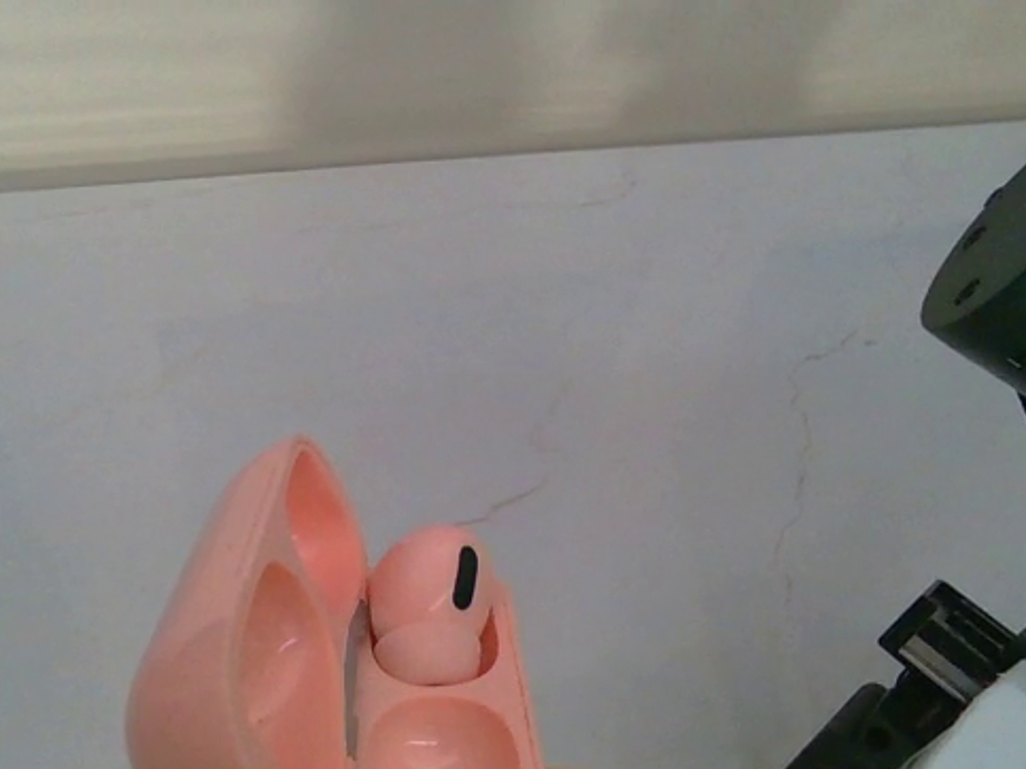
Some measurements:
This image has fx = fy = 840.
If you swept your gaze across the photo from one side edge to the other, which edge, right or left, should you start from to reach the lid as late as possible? right
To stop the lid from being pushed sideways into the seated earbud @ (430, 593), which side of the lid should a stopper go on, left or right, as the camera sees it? right
